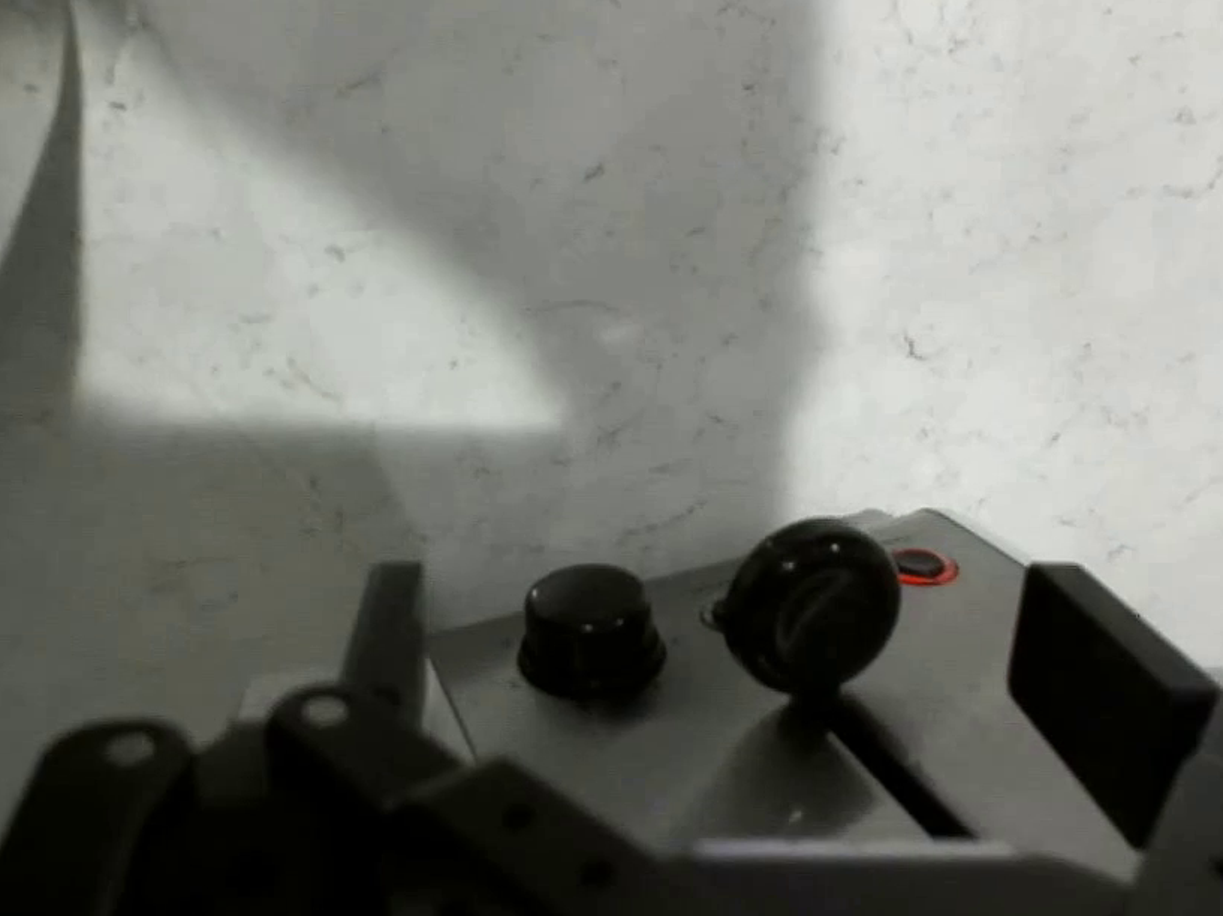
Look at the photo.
Input: how wide the black dial at (592,633) is?
Output: 27 mm.
Input: What depth would a depth sensor at the camera report for the black dial at (592,633)?
Output: 211 mm.
Input: What depth would a depth sensor at the camera report for the round black lever knob at (812,609)?
Output: 192 mm.
Input: If I drew a straight line from the black dial at (592,633) to the round black lever knob at (812,609), how long would it be?
Output: 42 mm.
